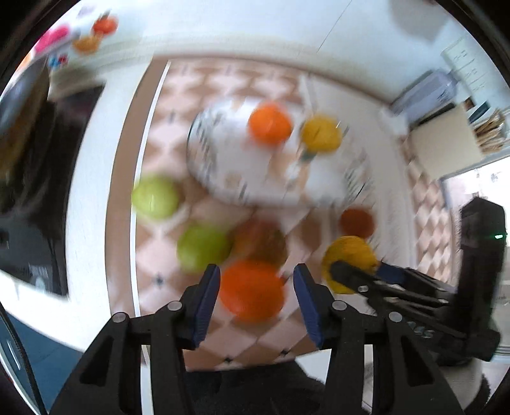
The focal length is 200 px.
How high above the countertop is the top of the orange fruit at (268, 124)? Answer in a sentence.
It reaches 5.5 centimetres.
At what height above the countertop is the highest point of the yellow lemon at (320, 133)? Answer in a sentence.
It reaches 6.5 centimetres.
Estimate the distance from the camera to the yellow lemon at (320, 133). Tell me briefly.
Roughly 23.4 centimetres from the viewpoint.
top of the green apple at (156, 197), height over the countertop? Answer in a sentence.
It reaches 5.2 centimetres.
